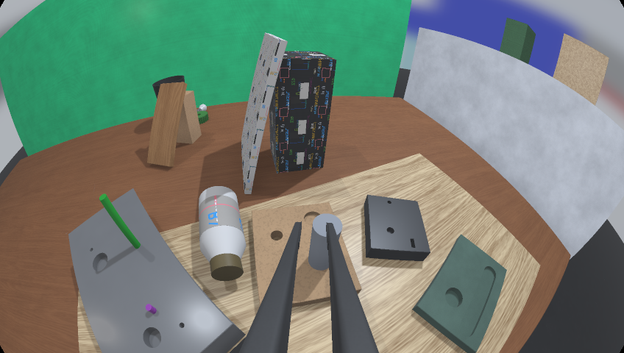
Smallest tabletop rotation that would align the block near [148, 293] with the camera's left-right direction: 37°
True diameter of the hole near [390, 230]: 0.4 inches
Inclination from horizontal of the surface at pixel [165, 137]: 53°
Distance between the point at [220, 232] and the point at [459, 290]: 9.9 inches
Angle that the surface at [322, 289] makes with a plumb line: 90°
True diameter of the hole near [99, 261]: 0.8 inches
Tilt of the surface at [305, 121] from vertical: 0°
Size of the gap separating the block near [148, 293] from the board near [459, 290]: 6.3 inches
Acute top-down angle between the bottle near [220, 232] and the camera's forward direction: 25°
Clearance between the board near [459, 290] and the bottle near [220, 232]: 6.6 inches
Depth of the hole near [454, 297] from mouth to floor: 0.3 inches
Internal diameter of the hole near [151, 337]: 0.7 inches
